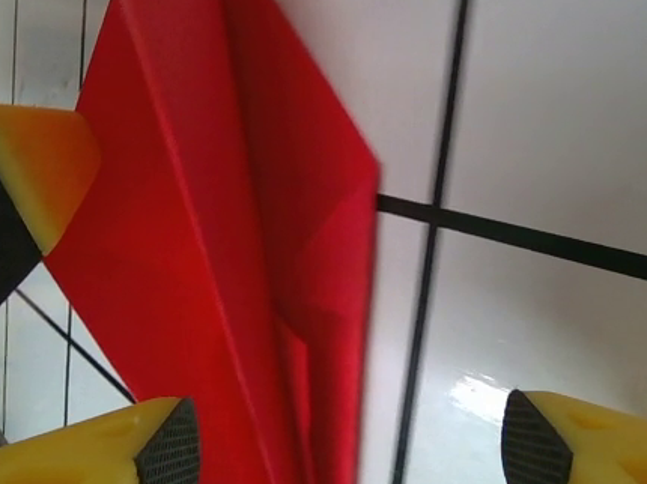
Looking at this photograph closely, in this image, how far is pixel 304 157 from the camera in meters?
0.153

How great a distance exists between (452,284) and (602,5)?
0.059 m

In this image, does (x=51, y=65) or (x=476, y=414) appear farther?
(x=51, y=65)

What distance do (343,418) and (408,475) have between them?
2.1cm

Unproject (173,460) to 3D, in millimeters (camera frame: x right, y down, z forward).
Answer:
(-21, 30, 85)

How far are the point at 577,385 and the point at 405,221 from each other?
0.157ft

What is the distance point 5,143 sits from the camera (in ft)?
0.412

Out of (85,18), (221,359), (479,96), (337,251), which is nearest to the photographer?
(479,96)

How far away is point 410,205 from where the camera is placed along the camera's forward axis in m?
0.130

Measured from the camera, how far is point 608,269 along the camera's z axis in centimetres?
9.9

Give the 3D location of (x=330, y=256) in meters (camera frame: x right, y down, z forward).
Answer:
(0.002, 0.003, 0.148)

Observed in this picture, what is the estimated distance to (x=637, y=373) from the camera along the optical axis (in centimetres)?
9.7

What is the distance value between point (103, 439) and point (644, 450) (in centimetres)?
6.6

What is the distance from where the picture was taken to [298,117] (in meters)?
0.154

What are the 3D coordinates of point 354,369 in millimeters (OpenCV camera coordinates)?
(7, 30, 144)

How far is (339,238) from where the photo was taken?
0.477ft

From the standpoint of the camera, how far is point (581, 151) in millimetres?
101

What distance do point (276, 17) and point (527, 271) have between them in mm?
96

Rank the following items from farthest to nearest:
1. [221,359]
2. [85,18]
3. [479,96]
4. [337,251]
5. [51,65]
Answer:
[51,65] → [85,18] → [221,359] → [337,251] → [479,96]

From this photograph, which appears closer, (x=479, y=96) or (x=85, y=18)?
(x=479, y=96)

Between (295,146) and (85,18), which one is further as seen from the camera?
(85,18)

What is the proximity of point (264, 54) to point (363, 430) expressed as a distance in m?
0.102

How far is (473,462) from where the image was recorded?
0.402 ft
